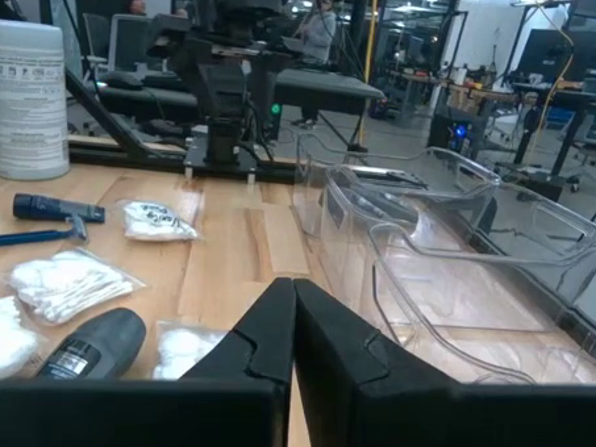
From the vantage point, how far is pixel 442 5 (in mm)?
5347

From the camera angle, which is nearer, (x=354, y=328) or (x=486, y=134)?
(x=354, y=328)

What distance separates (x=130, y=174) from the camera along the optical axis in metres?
0.683

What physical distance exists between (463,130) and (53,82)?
519.3 cm

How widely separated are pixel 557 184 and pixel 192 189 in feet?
14.441

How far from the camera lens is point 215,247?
49.6 cm

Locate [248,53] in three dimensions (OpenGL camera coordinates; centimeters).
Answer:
(-5.6, 18.9, -46.9)

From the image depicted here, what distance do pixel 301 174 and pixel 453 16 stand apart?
218.92 inches

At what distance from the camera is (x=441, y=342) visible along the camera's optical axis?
14.96 inches

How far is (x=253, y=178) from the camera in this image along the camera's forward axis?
733mm

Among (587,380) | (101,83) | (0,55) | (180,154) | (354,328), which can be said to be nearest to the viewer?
(354,328)

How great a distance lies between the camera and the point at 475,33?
537.2 centimetres

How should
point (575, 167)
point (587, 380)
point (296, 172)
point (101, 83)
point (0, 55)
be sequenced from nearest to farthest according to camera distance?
point (587, 380)
point (0, 55)
point (296, 172)
point (101, 83)
point (575, 167)

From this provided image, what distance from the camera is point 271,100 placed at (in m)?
0.487

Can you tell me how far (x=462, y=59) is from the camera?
5.492 m

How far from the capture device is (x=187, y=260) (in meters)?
0.456

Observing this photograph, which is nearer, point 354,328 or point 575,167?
point 354,328

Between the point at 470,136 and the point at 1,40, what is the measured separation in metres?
5.262

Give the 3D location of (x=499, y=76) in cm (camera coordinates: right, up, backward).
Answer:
(233.7, 171.8, -519.0)

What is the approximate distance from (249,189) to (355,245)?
1.142ft

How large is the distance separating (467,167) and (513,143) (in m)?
5.080

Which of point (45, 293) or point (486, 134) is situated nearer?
point (45, 293)

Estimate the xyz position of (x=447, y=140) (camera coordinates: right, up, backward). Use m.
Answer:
(1.790, 1.008, -5.315)
